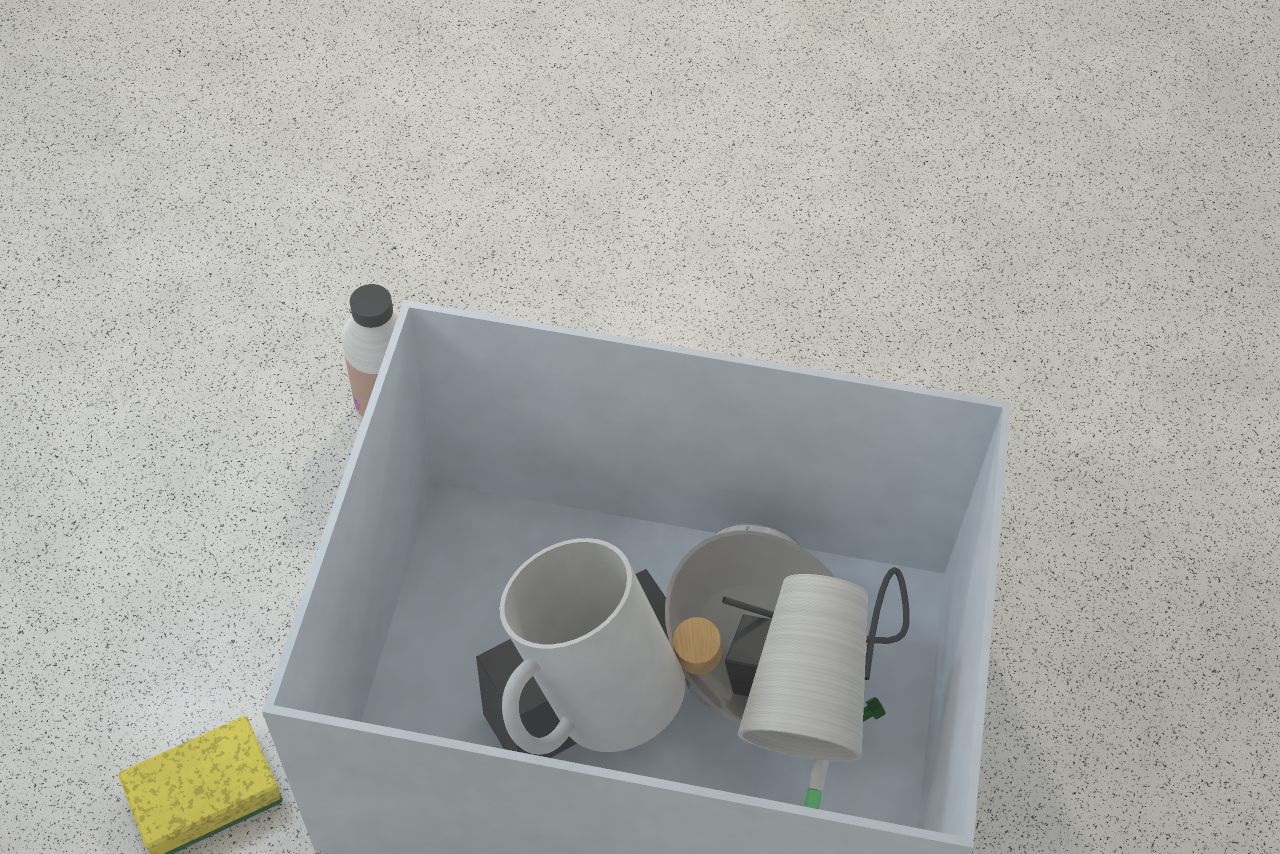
<question>I want to know how far the sponge located at (200,787) is from the mug located at (594,670). Roughly is fine.</question>
<answer>0.31 meters.</answer>
<question>Pick the nearer of the cylinder located at (697,645) and the point at (941,546).</question>
<answer>The cylinder located at (697,645).</answer>
<question>Estimate, in the real 3D scene, the distance from the point at (576,422) to the cylinder located at (697,645). Roughly is fine.</question>
<answer>0.20 meters.</answer>
<question>which is nearer, the sponge located at (200,787) or the point at (546,276)</question>
<answer>The sponge located at (200,787).</answer>
<question>Estimate the depth separation of the point at (576,422) relative to the mug located at (594,670). Roughly is fine.</question>
<answer>0.19 meters.</answer>
<question>What's the range from the camera to the point at (892,737)? Roughly is fine.</question>
<answer>1.19 meters.</answer>
